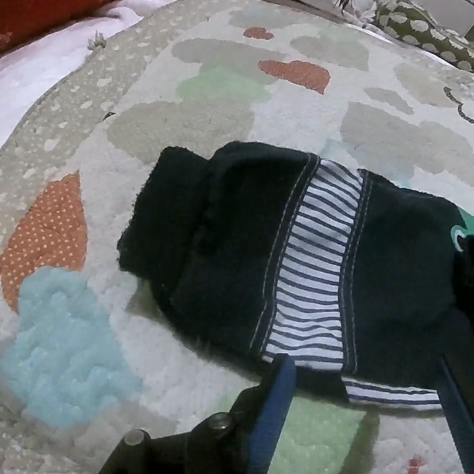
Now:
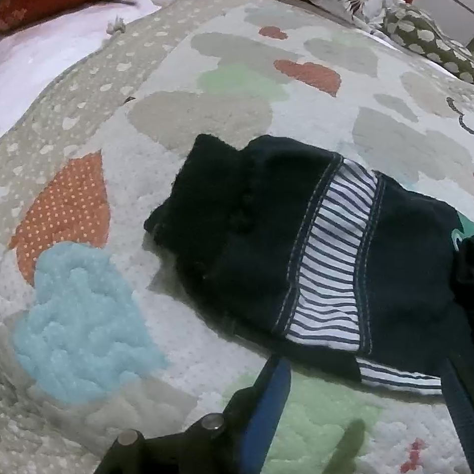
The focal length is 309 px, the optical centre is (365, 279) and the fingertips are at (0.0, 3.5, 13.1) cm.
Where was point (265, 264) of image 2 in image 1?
[236, 281]
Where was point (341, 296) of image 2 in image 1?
[324, 309]
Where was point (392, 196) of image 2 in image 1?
[381, 195]
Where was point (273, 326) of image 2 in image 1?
[247, 348]
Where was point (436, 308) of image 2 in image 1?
[433, 315]
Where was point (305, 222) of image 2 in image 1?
[280, 231]
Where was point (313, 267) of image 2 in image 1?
[292, 280]
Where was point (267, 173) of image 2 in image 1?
[229, 185]
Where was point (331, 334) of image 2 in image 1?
[311, 353]
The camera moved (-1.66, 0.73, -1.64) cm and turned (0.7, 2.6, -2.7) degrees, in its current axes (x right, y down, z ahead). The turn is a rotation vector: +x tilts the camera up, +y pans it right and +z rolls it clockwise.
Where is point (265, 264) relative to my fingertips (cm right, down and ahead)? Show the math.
Same point in image 1: (236, 281)
Lens distortion: too large to triangulate
Depth ≈ 15.2 cm
Right of the camera ≈ -5.1 cm
Down from the camera ≈ -0.8 cm
Offset = (right, down, depth) - fingertips = (-5.1, -0.8, 15.2) - (0.0, 3.5, 13.1) = (-5.1, -4.3, 2.1) cm
If I closed now, would that point be between the fingertips? no
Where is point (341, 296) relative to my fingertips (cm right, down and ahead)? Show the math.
Same point in image 1: (324, 309)
Lens distortion: small
Without the rotation = (324, 309) rotated by (-0.7, -2.6, 2.7) degrees = (308, 311)
Disparity in x = 308 - 341 = -33 px
Pixels from centre = 308 - 365 = -57 px
Depth = (focal length * move right - pixels from centre * move ahead) / disparity = (309 * (-1.66) - (-57) * (-1.64)) / (-33) = (-512.94 - 93.48) / (-33) = -606.42 / (-33) = 18.4 cm
Right of the camera = (x - centre x) * depth / focal length = (341 - 365) * 18.4 / 309 = -1.4 cm
Down from the camera = (y - centre y) * depth / focal length = (296 - 279) * 18.4 / 309 = 1.0 cm
Offset = (right, down, depth) - fingertips = (-1.4, 1.0, 18.4) - (0.0, 3.5, 13.1) = (-1.4, -2.5, 5.3) cm
If I closed now, would that point be between the fingertips? no
